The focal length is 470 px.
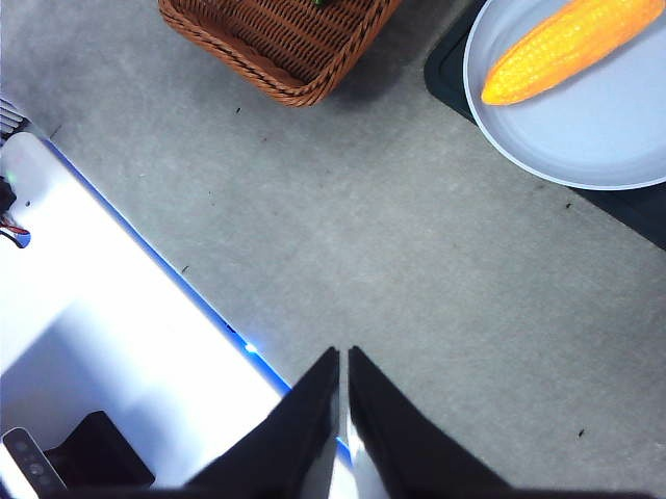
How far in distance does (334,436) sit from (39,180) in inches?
20.58

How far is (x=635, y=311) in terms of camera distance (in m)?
0.331

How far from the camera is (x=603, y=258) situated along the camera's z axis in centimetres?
34.2

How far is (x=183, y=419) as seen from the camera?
40.6 cm

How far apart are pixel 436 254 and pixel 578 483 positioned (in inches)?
7.37

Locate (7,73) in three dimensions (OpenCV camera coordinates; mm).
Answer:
(-387, -203, 542)

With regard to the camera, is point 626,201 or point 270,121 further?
point 270,121

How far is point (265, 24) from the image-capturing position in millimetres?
441

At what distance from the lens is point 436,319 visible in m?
0.367

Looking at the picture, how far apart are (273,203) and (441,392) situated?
21.4 centimetres

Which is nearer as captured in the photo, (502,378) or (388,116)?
(502,378)

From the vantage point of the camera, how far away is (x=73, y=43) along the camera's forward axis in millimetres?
521

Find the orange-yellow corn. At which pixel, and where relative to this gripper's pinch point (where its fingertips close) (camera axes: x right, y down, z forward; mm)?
(566, 45), offset (153, -168, 198)

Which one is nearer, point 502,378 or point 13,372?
point 502,378

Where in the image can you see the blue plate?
[593, 134]

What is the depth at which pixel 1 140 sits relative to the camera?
527 millimetres

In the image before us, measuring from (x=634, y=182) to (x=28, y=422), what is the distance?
21.67 inches

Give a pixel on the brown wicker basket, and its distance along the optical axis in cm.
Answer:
(280, 36), 43.4 cm

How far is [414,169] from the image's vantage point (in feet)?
1.284

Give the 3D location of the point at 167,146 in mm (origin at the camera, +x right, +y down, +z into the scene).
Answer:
(-171, -101, 463)
